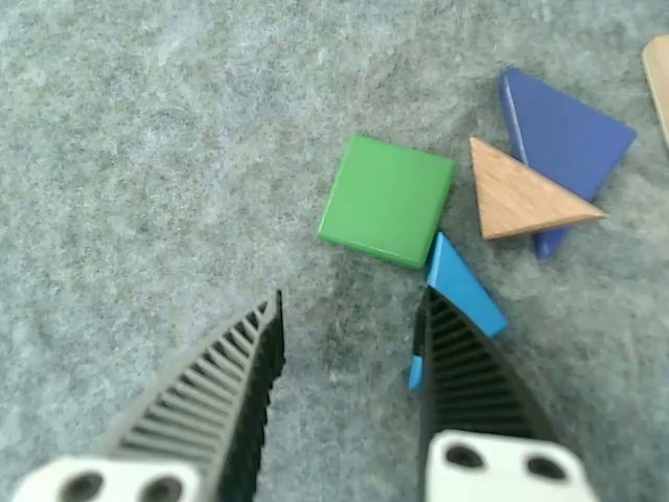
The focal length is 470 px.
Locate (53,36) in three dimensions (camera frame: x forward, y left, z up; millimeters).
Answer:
(166, 94, 73)

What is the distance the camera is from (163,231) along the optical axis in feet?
0.488

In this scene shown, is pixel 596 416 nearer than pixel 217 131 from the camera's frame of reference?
Yes

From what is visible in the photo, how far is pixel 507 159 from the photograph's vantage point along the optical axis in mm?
130

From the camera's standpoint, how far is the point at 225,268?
0.145 metres

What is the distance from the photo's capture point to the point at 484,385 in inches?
3.46

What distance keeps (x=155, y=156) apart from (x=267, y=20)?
0.193ft

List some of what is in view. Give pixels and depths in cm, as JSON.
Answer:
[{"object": "light blue triangle", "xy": [465, 288], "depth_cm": 12.6}, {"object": "wood-coloured triangle", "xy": [523, 192], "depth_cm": 12.6}, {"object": "green square", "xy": [387, 200], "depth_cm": 13.6}]

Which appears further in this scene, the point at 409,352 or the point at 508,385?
the point at 409,352

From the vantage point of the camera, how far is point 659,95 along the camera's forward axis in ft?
0.466

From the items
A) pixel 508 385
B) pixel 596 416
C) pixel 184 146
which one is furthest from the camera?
pixel 184 146

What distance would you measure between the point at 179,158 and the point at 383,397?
0.318 ft

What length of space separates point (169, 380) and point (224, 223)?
0.064m

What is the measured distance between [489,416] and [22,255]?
0.146 metres

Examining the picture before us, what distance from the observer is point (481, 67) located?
0.151 metres

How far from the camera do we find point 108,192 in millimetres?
153

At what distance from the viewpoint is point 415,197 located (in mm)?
135

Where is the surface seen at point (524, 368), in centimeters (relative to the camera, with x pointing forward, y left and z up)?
(13.3, -5.6, -3.4)
